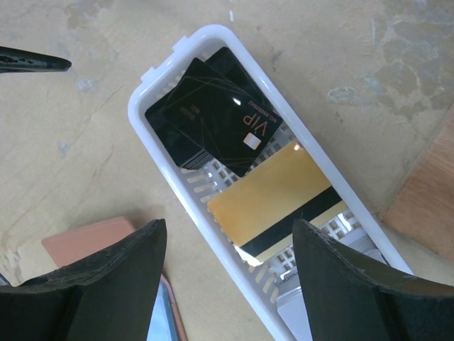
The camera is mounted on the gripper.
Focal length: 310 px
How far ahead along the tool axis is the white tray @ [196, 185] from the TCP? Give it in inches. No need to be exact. 3 in
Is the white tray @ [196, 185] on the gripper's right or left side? left
